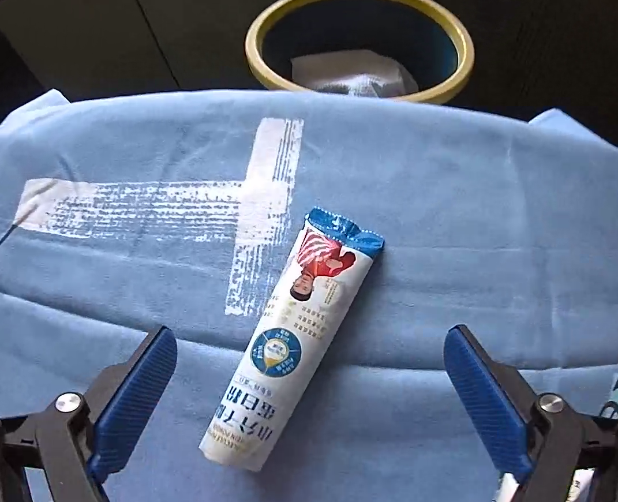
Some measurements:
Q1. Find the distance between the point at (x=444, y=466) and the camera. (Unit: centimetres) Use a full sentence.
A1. The depth of the point at (x=444, y=466) is 13.6 centimetres.

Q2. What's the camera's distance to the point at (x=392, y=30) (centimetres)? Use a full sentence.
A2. The camera depth at the point at (x=392, y=30) is 37.5 centimetres.

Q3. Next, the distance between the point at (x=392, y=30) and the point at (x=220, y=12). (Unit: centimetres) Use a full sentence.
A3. Measured in 3D, the distance from the point at (x=392, y=30) to the point at (x=220, y=12) is 41.1 centimetres.

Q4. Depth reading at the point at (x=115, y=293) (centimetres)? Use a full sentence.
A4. The point at (x=115, y=293) lies at roughly 17.9 centimetres from the camera.

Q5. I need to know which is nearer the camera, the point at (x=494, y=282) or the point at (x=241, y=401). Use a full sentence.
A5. Comparing the point at (x=494, y=282) with the point at (x=241, y=401), the nearer to the camera is the point at (x=241, y=401).

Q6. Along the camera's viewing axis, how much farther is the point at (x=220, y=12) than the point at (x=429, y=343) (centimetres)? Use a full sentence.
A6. Measured from the camera, the point at (x=220, y=12) sits behind the point at (x=429, y=343) by 42.9 centimetres.

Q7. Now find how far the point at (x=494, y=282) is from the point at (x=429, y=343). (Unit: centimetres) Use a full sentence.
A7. The Euclidean distance from the point at (x=429, y=343) to the point at (x=494, y=282) measures 4.7 centimetres.

